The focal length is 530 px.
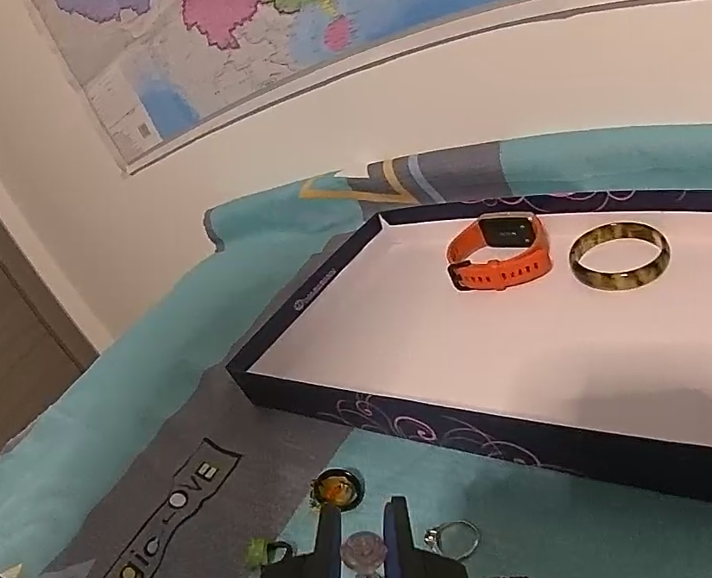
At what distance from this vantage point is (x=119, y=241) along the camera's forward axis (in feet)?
3.268

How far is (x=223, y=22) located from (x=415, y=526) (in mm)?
518

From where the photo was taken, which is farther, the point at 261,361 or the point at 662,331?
the point at 261,361

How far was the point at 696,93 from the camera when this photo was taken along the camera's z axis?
0.980ft

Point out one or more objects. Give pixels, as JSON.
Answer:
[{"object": "orange watch", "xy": [498, 255]}, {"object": "brown bangle", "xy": [619, 255]}, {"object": "clear purple bead bracelet", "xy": [362, 556]}]

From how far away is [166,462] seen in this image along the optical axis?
324mm

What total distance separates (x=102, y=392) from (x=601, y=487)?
0.450 meters

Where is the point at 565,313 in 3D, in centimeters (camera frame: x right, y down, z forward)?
(11.3, 1.0, 27.1)

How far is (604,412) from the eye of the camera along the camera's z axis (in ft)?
0.679

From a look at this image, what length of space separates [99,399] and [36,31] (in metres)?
0.661

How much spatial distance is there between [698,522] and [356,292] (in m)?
0.286

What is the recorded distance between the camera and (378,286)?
0.386 m

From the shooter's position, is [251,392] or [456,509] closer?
[456,509]

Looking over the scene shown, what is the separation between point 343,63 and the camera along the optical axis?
0.464 meters

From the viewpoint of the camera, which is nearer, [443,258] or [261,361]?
[261,361]

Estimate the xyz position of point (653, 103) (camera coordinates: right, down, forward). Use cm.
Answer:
(21.1, -14.4, 32.4)

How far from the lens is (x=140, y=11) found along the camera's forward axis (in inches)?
21.82

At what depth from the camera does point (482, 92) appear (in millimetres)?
407
